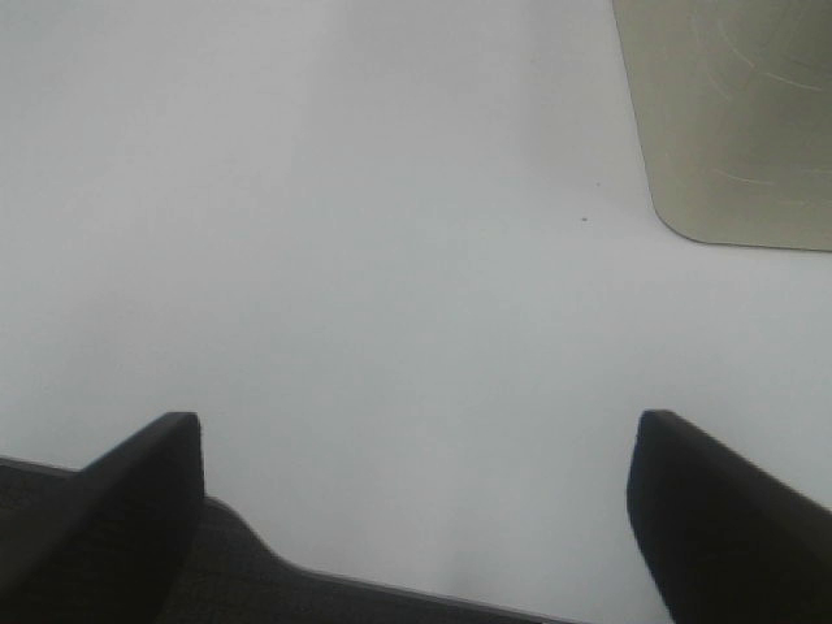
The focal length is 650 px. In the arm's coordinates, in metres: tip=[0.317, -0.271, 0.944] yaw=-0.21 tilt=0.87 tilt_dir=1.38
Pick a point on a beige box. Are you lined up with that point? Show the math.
Beige box: at (741, 117)
Going straight down, the gripper lands at: (414, 578)
Offset right in the image ≈ 0.168 m
Offset up in the image ≈ 0.206 m
Image right, in the arm's axes = (cos(yaw), sin(yaw)) = (cos(-0.21), sin(-0.21)) = (0.978, -0.208)
Image up, in the arm's axes = (-sin(yaw), cos(yaw)) = (0.208, 0.978)
Move = offset right × image right + offset up × image up = 0.168 × (0.978, -0.208) + 0.206 × (0.208, 0.978) = (0.207, 0.167) m
Goal = tip + move = (0.317, -0.271) + (0.207, 0.167) = (0.524, -0.104) m
Length of the move = √(0.207² + 0.167²) = 0.266 m
Lined up (within 0.02 m)? 0.266 ≥ 0.02, so no
